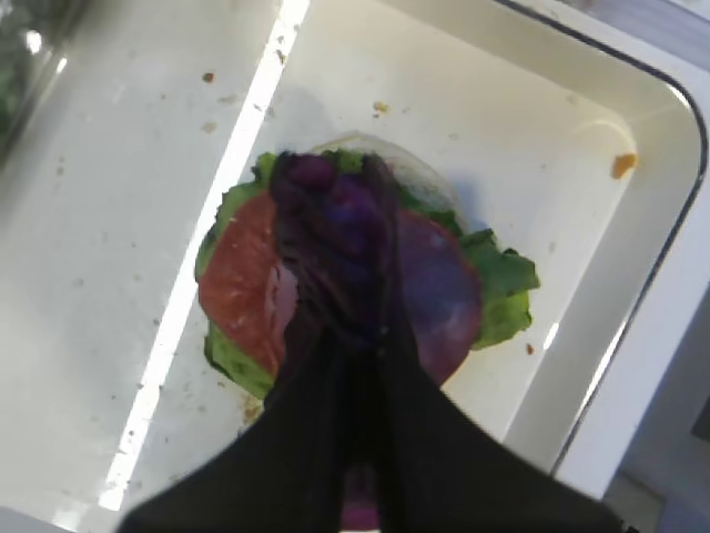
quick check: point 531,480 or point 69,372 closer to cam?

Point 531,480

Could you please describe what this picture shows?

A dark gripper is over a light-coloured tray scattered with crumbs, where red tomato-like slices and green leaves sit on a pale, round base that looks like bread.

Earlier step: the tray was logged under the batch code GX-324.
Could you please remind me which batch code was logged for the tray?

GX-324

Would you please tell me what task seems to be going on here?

The gripper seems to be helping assemble a sandwich or burger.

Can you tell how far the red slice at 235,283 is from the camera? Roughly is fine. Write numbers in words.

Eighteen centimetres

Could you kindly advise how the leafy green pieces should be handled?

Please grip them lightly by an edge so that they don't tear or get crushed.

